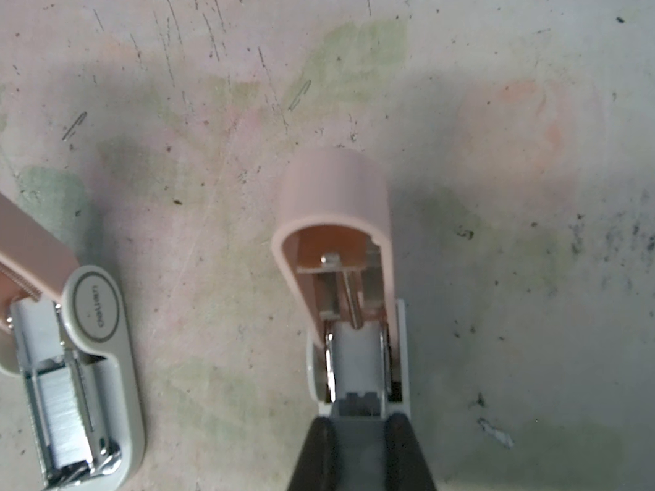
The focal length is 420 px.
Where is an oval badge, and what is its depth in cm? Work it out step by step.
Location: (95, 301)
Opposite edges: (85, 274), (107, 339)
Apparent span = sqrt((107 - 85)^2 + (339 - 274)^2) = 69 px
Real span ≈ 2.0 cm
Distance from the camera = focal length * real span / apparent span = 420 * 2.0 / 69 = 12.2 cm
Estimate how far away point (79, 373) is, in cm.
12.7
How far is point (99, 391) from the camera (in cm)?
13.2
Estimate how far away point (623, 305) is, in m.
0.13
